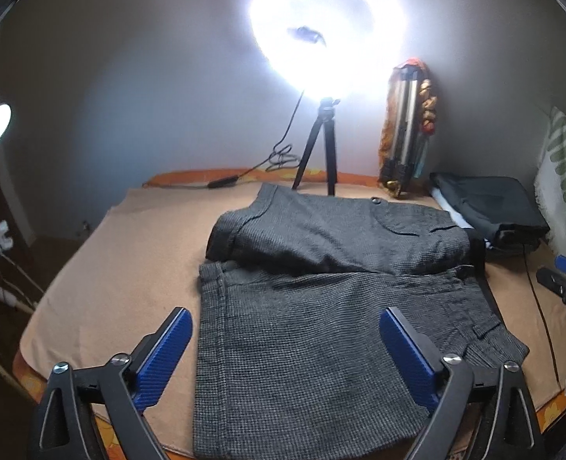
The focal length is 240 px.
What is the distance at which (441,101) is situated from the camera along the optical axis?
0.43 m

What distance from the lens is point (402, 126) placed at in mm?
440

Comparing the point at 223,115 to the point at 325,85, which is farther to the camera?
the point at 223,115

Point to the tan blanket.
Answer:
(107,263)

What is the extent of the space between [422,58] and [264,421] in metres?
0.69

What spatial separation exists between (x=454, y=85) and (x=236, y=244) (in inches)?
24.51

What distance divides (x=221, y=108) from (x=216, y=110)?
0.046 ft

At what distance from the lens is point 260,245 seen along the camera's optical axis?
0.30 m

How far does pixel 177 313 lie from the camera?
99 millimetres

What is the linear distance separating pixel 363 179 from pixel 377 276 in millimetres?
335

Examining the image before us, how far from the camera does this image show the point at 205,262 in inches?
12.82

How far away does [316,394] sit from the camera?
171mm

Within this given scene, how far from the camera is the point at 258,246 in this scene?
29.6 cm

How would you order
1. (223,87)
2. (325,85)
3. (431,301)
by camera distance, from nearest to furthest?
1. (431,301)
2. (325,85)
3. (223,87)

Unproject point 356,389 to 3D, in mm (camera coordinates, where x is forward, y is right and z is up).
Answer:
(174, 66, -142)

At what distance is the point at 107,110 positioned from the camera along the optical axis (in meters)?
0.50

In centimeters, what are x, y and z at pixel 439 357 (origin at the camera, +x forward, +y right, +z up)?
(6.4, 5.7, -4.5)

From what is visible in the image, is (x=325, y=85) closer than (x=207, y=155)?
Yes
